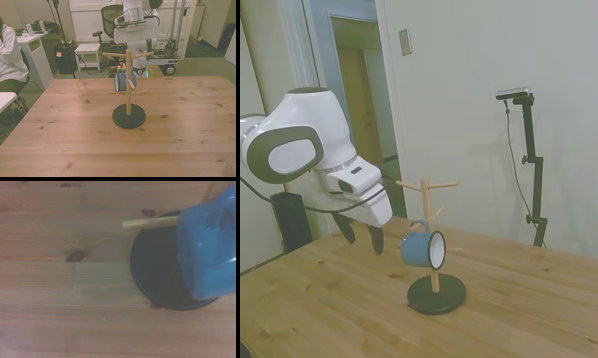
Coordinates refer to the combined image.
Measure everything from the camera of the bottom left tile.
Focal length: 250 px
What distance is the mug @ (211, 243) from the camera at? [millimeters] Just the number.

180

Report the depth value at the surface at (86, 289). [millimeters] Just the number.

383

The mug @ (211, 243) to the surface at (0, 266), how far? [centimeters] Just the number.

34.5

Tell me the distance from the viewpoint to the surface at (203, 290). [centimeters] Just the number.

19.8

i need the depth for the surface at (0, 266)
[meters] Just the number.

0.406

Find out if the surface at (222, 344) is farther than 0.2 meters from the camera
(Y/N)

Y

